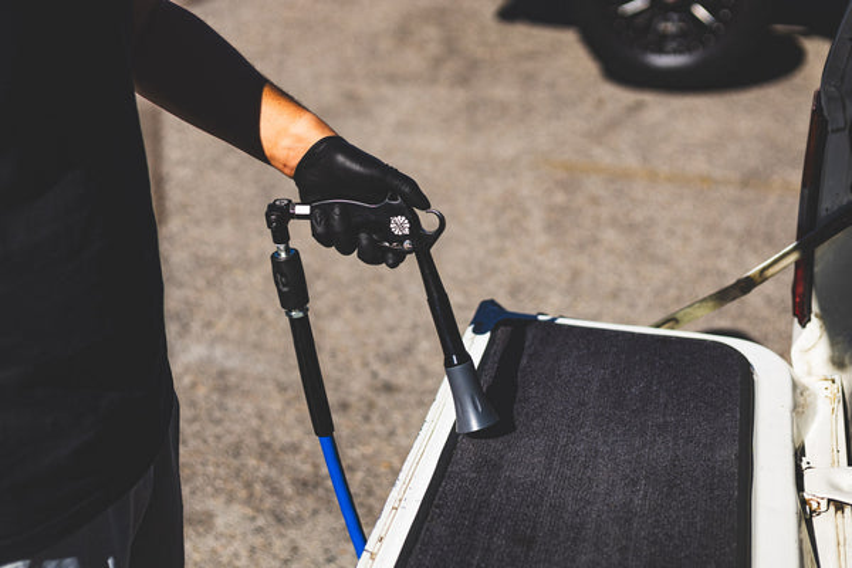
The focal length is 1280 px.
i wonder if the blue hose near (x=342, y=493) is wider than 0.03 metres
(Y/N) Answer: N
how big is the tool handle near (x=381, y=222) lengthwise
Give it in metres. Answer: 0.14
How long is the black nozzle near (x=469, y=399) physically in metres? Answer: 0.07
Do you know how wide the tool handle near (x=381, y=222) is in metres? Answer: 0.05
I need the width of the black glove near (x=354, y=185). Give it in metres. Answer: 0.09
